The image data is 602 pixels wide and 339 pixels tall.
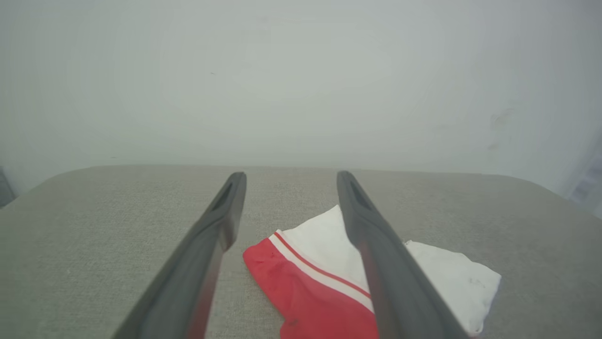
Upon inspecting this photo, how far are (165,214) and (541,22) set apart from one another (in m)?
0.979

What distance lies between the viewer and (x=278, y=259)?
241 millimetres

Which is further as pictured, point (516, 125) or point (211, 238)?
point (516, 125)

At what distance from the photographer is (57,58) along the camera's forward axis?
485 mm

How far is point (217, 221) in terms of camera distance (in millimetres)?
76

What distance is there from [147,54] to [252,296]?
21.69 inches

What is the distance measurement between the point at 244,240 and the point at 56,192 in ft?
1.076

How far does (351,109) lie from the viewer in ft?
2.004

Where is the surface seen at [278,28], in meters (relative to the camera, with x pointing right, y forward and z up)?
(-0.046, 0.513, 0.301)

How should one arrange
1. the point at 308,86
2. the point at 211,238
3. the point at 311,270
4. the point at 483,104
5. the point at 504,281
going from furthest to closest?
the point at 483,104, the point at 308,86, the point at 504,281, the point at 311,270, the point at 211,238

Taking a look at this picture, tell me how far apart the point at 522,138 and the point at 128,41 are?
3.717 ft

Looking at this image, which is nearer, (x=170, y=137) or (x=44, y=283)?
(x=44, y=283)

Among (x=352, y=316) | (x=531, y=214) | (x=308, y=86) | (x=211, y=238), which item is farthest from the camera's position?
(x=308, y=86)

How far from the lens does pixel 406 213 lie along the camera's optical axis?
0.358m

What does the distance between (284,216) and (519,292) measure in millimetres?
295

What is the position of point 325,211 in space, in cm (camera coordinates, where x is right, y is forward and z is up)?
(4.0, 34.8, -7.4)

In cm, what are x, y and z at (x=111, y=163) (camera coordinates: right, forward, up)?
(-49.8, 60.1, -0.4)

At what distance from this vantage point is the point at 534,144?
2.394 feet

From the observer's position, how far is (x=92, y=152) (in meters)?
0.583

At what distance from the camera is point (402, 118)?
639 mm

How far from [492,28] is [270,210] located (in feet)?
2.350

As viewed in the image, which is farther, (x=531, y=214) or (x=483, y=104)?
(x=483, y=104)

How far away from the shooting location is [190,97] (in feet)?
1.816
